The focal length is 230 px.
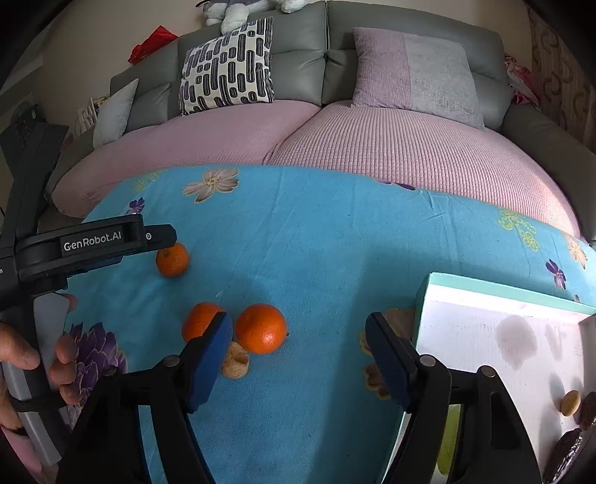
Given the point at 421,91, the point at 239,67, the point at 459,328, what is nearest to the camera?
the point at 459,328

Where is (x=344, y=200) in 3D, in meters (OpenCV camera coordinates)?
(0.053, -0.063, 0.246)

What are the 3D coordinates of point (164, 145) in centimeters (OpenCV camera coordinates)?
(-35.6, -29.7, 48.7)

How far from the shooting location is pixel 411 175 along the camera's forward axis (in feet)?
0.965

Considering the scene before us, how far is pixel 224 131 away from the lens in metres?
0.473

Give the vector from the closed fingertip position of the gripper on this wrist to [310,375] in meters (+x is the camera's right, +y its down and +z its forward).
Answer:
(0.008, 0.044, 0.011)

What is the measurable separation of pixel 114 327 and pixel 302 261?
202 millimetres

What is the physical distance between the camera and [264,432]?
0.114 metres

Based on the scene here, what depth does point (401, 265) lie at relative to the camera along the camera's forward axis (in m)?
0.188

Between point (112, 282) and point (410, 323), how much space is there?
309mm

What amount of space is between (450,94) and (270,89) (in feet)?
1.866

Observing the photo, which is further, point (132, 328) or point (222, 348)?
point (132, 328)

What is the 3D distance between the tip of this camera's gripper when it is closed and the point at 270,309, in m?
0.028

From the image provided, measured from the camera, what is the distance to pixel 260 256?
21.0 centimetres

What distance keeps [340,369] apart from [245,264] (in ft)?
0.405

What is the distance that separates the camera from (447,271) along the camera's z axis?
0.177 metres

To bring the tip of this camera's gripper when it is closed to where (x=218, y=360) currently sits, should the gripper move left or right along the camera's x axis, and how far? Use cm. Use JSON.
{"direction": "left", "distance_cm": 3.5}

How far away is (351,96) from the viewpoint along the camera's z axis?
2.132ft

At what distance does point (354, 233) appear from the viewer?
215mm

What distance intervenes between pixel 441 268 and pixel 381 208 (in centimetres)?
9.3

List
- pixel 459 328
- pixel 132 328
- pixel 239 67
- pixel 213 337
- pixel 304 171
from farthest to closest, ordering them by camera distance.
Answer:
1. pixel 239 67
2. pixel 304 171
3. pixel 132 328
4. pixel 459 328
5. pixel 213 337

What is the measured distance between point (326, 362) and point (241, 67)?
85.0 centimetres

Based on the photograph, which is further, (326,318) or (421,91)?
(421,91)

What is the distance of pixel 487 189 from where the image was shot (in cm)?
26.0

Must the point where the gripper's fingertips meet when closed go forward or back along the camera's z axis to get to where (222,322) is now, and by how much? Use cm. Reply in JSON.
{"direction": "back", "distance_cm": 3.0}

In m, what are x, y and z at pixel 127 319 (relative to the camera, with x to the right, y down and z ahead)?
(-0.167, 0.062, 0.173)
